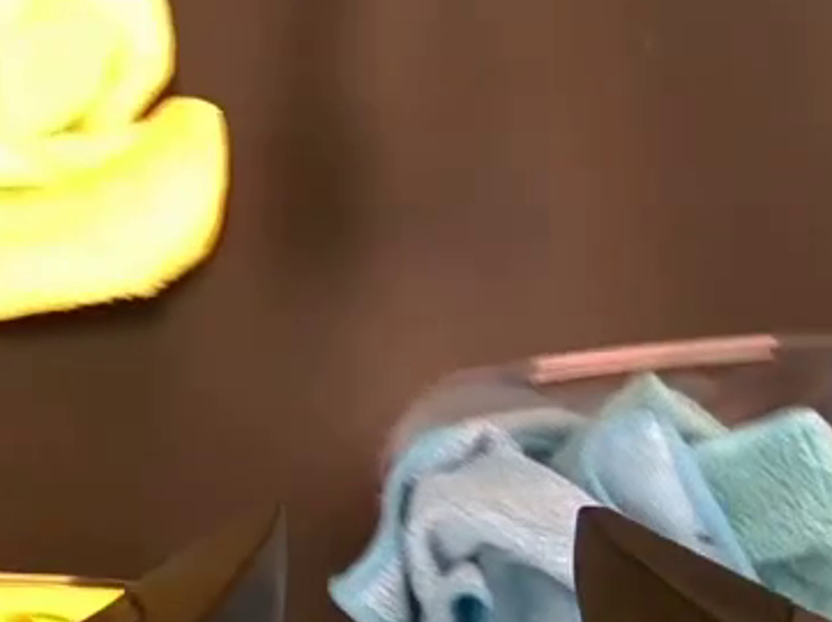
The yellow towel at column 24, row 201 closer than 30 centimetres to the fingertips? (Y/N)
Y
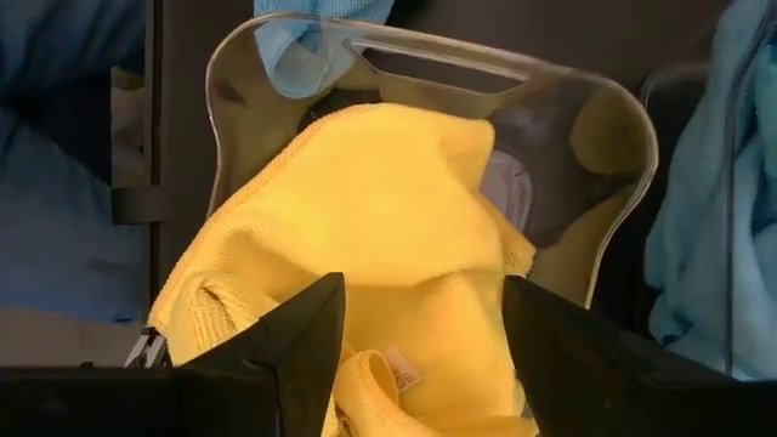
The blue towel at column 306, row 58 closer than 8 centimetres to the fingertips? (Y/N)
N
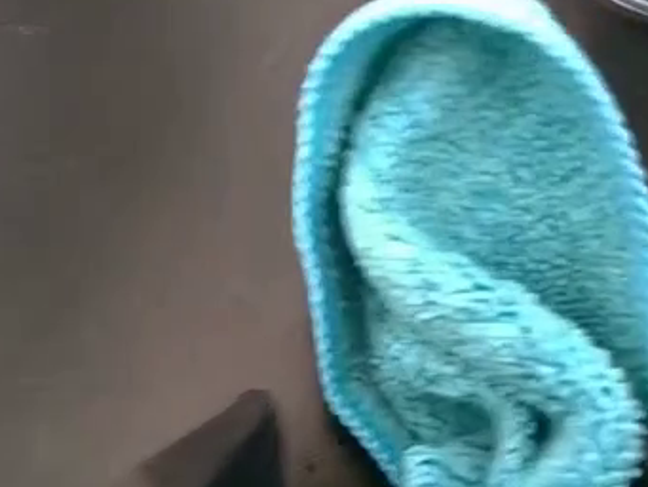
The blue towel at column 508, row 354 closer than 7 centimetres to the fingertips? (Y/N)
Y
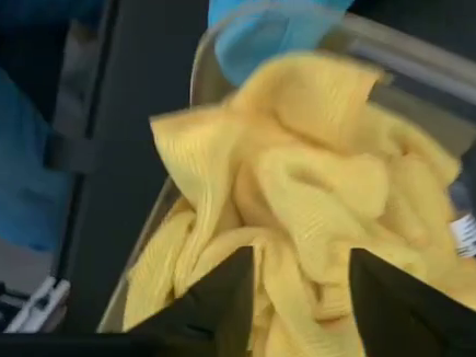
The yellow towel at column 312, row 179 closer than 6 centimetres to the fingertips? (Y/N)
Y
